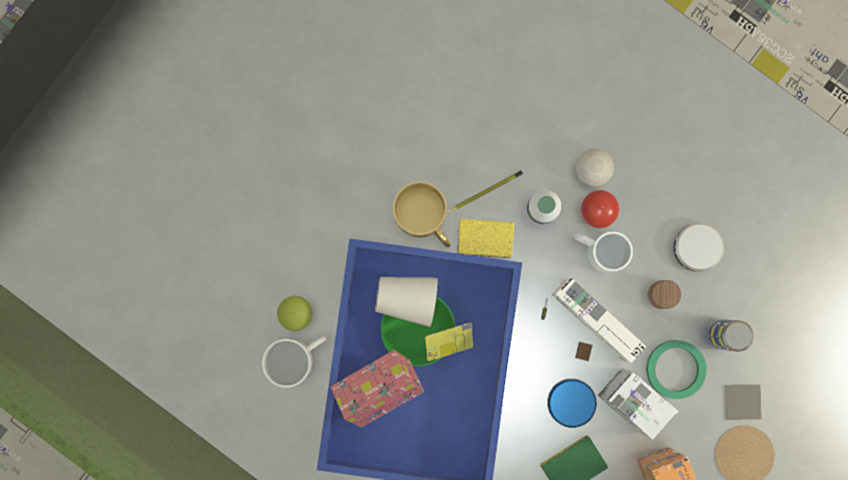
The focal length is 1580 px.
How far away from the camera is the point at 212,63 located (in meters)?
2.808

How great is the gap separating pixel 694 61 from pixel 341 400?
86.3 cm

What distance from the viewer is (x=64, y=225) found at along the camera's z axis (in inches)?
110.07

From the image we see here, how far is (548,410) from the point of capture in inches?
108.98

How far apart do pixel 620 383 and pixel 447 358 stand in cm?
31.9

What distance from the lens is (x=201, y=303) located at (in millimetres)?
2790

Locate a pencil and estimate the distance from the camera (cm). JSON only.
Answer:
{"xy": [487, 190], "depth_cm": 279.1}

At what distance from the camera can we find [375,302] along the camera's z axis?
2.787m

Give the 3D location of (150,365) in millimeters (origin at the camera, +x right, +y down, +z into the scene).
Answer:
(-481, 221, 2785)

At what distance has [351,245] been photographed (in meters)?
2.719

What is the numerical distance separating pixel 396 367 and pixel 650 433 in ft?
1.434

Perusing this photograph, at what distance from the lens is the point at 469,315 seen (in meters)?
2.786

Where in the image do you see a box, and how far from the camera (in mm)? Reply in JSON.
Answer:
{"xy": [637, 403], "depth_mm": 2617}

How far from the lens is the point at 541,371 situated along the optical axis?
9.135 ft

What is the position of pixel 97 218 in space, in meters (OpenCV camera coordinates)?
(-0.576, -0.038, 2.796)

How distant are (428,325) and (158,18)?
2.390 ft
